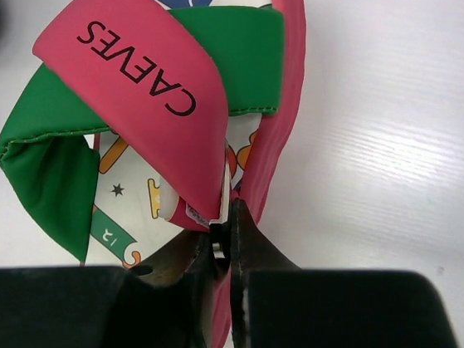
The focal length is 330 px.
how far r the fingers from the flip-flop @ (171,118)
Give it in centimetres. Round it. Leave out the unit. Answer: 6
